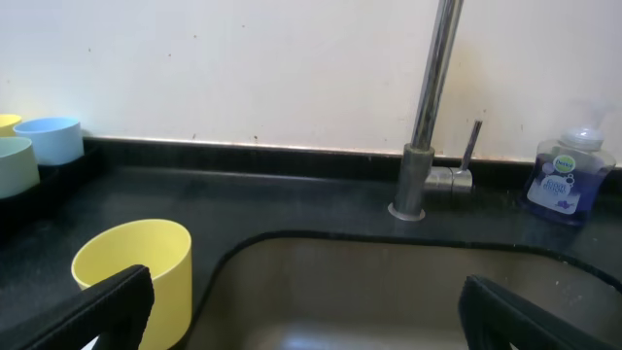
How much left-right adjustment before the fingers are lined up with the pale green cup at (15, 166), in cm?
left by 35.1cm
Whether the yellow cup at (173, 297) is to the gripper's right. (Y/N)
N
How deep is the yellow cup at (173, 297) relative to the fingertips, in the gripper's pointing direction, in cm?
6.2cm
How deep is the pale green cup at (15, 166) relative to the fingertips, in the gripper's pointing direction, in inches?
8.5in
